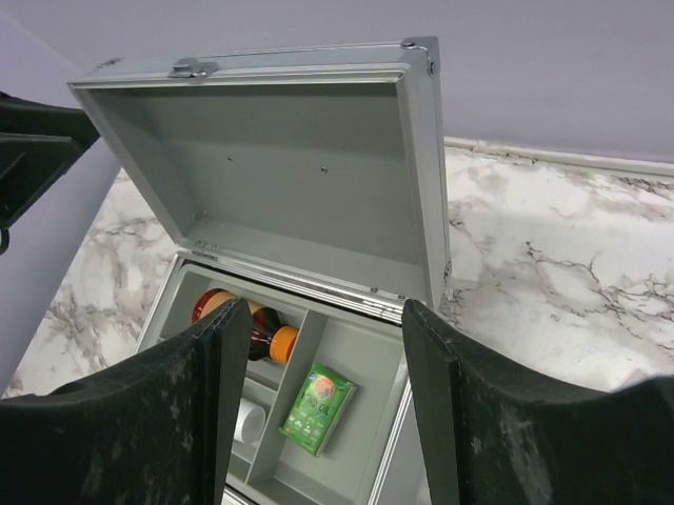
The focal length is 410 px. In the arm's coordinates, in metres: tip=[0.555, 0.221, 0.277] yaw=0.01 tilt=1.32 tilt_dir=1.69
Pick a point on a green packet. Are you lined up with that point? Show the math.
Green packet: pixel (323, 397)
Spot straight below the gripper: (454, 387)
Offset right in the picture: about -0.079 m
Offset up in the picture: about -0.012 m
Picture right, in the arm's axes = (cos(yaw), sin(yaw)) = (cos(0.01), sin(0.01)) = (1.000, 0.010)
Picture up, in the arm's axes = (-sin(yaw), cos(yaw)) = (-0.010, 1.000)
Move = offset right * picture right + offset up * picture up = -0.079 * (1.000, 0.010) + (-0.012) * (-0.010, 1.000) = (-0.079, -0.013) m
Target = tip + move = (0.555, 0.221) + (-0.079, -0.013) = (0.476, 0.208) m
Length of the move = sqrt((-0.079)^2 + (-0.013)^2) = 0.080 m
Lined up (within 0.02 m)? 0.080 >= 0.02, so no
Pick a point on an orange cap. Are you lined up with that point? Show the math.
Orange cap: pixel (284, 339)
Spot straight below the gripper: (454, 387)
Offset right in the picture: about -0.104 m
Offset up in the picture: about 0.030 m
Picture right, in the arm's axes = (cos(yaw), sin(yaw)) = (cos(0.01), sin(0.01)) = (1.000, 0.010)
Picture up, in the arm's axes = (-sin(yaw), cos(yaw)) = (-0.010, 1.000)
Move = offset right * picture right + offset up * picture up = -0.104 * (1.000, 0.010) + 0.030 * (-0.010, 1.000) = (-0.104, 0.029) m
Target = tip + move = (0.555, 0.221) + (-0.104, 0.029) = (0.451, 0.250) m
Length of the move = sqrt((-0.104)^2 + 0.029^2) = 0.108 m
Lined up (within 0.02 m)? 0.108 >= 0.02, so no
